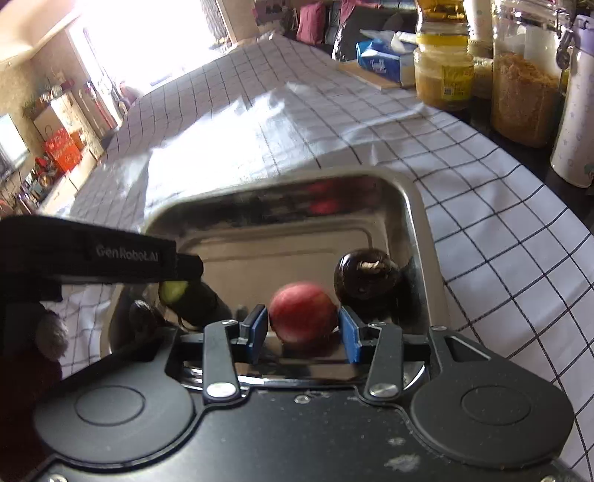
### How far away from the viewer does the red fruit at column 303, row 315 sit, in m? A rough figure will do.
0.13m

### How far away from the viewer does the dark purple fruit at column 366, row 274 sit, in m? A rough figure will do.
0.16m

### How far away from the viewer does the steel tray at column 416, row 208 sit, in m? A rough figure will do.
0.18m

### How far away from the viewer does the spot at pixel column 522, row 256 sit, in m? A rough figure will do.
0.17m

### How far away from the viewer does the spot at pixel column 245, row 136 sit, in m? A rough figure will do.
0.35m

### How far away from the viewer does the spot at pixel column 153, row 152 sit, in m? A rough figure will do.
0.46m

